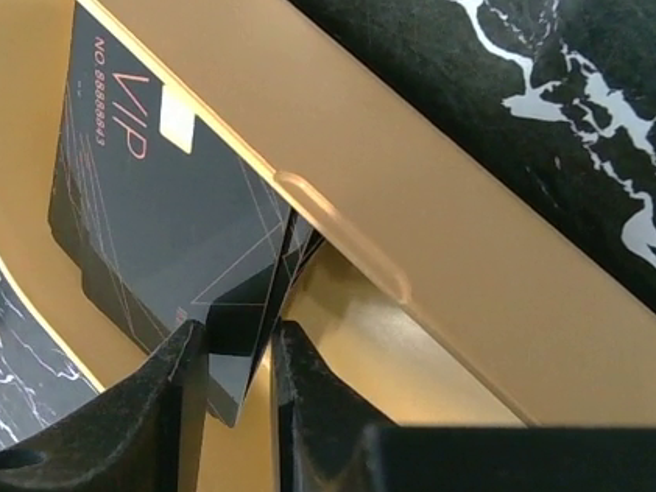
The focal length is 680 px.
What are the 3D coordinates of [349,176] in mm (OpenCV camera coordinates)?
(3, -10, 101)

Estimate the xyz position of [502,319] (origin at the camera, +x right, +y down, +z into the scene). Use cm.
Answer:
(2.4, 1.0, 9.5)

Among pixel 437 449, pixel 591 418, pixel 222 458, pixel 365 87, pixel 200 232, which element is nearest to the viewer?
pixel 437 449

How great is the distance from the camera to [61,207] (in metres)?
0.17

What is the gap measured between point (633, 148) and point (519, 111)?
19 mm

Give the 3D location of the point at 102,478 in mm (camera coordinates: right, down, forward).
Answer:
(-21, 22, 61)

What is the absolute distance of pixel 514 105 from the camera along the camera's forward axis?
11.8 centimetres

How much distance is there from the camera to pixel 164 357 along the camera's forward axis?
0.12 metres

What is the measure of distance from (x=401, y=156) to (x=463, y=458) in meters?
0.08

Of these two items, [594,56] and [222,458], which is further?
[222,458]

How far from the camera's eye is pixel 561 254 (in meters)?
0.11

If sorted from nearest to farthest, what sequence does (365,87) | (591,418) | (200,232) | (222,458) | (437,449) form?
(437,449) < (591,418) < (365,87) < (200,232) < (222,458)

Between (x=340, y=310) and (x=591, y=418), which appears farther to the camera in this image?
(x=340, y=310)

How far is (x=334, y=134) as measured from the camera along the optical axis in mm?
106

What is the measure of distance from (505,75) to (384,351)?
68 millimetres

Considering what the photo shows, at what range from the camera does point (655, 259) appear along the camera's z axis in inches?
4.53

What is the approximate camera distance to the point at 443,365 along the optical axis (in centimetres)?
14.7

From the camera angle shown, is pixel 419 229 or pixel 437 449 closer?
pixel 437 449

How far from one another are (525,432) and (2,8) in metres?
0.14

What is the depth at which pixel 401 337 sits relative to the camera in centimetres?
15.0

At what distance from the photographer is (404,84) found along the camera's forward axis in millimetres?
129

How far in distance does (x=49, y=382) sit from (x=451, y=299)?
287mm

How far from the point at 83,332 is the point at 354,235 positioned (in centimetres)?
11.0
